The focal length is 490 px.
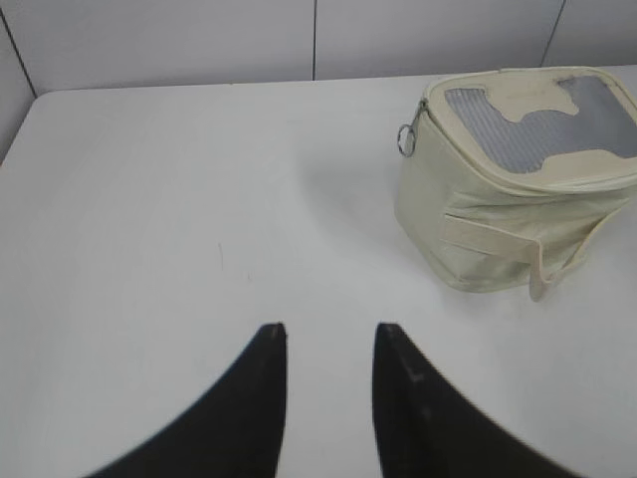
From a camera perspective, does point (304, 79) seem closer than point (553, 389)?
No

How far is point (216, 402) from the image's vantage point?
0.081 metres

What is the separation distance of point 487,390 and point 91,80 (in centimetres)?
61.2

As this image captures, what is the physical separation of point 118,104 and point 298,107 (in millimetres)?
232

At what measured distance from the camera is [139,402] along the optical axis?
36.2 cm

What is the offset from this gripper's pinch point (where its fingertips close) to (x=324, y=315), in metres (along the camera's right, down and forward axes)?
(0.003, 0.043, 0.296)

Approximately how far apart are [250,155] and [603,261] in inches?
14.93

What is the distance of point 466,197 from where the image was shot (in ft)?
1.210

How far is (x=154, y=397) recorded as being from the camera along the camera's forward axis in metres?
0.364

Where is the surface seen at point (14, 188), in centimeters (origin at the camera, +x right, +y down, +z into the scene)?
(-32.1, -3.6, 52.2)

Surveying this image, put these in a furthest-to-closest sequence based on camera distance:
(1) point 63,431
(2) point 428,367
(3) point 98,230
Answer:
(3) point 98,230, (1) point 63,431, (2) point 428,367

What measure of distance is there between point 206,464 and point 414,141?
38.6 cm

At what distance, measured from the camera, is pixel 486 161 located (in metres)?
0.354

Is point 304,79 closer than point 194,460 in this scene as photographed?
No

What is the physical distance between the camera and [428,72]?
741 millimetres

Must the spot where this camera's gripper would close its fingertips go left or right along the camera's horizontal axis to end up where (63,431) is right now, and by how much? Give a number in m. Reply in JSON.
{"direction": "left", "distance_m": 0.182}

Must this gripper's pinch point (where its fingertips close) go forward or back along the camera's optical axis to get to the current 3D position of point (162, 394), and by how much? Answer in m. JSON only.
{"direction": "forward", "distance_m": 0.246}

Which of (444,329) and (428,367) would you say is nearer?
(428,367)

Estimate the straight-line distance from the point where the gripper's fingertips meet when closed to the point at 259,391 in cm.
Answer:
3.8

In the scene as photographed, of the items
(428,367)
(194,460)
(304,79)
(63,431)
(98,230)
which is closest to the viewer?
(194,460)

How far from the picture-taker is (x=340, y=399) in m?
0.364

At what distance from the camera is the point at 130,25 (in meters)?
0.624

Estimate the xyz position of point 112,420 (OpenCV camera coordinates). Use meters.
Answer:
(-0.146, 0.141, 0.352)

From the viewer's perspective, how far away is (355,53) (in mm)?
700

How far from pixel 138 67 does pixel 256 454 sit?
0.674 metres

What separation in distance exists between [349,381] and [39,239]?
12.77 inches

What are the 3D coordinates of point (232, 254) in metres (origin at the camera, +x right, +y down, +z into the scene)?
(-0.081, 0.030, 0.462)
